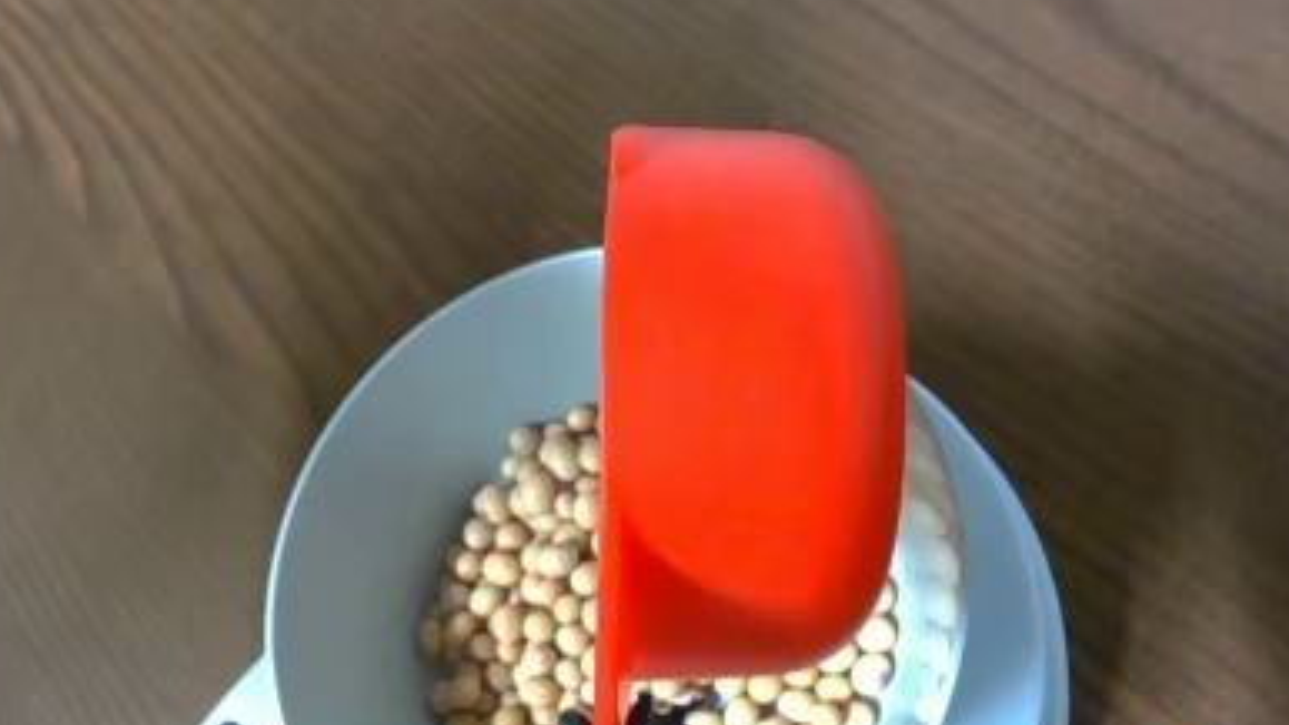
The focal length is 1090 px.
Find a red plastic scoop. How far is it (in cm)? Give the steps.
Location: (753, 325)
Opposite edges: (601, 473), (898, 481)
Size in the image = √((898 − 601)² + (481 − 473)²) = 297 px
True size ≈ 2.8 cm
Depth = focal length × true size / size in the image = 1090 × 2.8 / 297 = 10.3 cm
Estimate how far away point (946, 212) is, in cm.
27.2
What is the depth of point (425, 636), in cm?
22.1
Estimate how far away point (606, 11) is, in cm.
33.7
